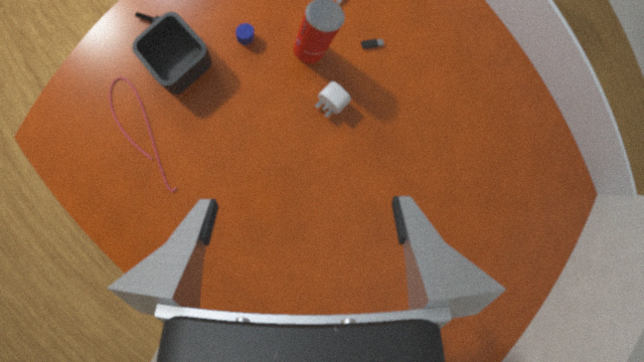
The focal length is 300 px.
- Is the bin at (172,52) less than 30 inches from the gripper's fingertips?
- Yes.
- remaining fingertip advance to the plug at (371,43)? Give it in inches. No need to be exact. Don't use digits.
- Seventeen inches.
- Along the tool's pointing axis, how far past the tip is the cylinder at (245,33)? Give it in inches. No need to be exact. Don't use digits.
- Fifteen inches.
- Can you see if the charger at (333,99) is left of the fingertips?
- No.
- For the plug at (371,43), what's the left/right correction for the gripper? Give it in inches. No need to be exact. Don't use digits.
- Four inches right.
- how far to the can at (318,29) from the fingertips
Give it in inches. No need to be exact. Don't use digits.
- Eleven inches.
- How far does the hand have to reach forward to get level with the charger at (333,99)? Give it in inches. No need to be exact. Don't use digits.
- Twelve inches.
